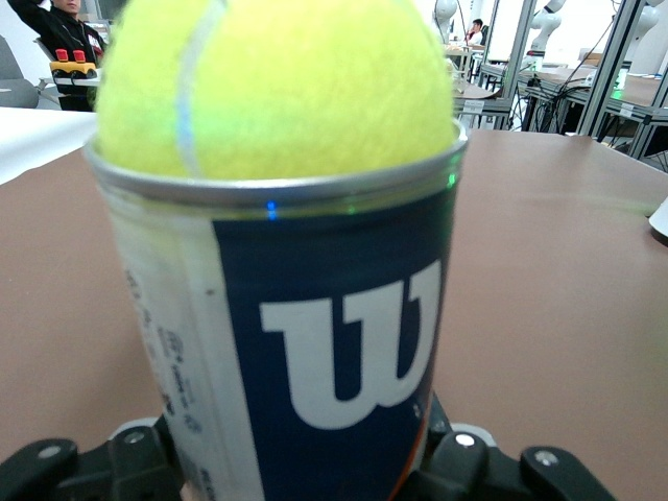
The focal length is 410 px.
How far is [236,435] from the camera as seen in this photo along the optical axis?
83 mm

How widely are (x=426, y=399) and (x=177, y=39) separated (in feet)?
0.29

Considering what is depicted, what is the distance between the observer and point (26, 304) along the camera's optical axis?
0.36 meters

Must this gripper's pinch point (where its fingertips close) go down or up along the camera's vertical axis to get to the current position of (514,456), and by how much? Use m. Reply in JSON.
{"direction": "down", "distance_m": 0.065}

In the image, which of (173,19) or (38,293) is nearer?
(173,19)

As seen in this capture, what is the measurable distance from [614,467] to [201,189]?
0.30 m

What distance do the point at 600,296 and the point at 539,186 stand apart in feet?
1.15

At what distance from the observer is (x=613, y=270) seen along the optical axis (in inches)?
18.30

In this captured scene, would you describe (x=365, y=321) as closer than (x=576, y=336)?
Yes

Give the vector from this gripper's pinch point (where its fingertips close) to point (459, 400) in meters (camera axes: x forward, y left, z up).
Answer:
(0.126, -0.099, -0.042)

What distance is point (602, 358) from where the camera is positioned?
0.34m

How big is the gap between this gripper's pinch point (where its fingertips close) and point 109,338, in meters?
0.24

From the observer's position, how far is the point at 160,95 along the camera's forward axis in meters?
0.07

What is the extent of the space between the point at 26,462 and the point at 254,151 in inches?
3.79

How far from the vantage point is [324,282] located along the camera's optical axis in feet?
0.23

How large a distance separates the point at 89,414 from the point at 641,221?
2.355 feet

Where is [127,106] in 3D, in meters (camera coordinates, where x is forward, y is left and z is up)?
(0.070, 0.036, 0.026)

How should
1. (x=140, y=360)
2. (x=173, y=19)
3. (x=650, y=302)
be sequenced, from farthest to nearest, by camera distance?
(x=650, y=302), (x=140, y=360), (x=173, y=19)

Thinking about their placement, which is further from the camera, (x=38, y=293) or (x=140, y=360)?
(x=38, y=293)

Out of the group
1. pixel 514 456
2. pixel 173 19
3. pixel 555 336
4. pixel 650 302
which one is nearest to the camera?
pixel 173 19

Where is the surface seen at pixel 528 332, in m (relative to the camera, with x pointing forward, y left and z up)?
(0.360, -0.171, -0.069)

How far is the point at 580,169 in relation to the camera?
82.1 cm

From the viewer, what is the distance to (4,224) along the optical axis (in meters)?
0.48

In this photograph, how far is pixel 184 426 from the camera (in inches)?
3.56

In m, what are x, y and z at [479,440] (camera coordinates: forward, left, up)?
(0.110, -0.039, -0.051)

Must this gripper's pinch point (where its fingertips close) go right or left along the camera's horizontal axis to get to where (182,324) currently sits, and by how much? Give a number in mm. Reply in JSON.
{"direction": "left", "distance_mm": 19}
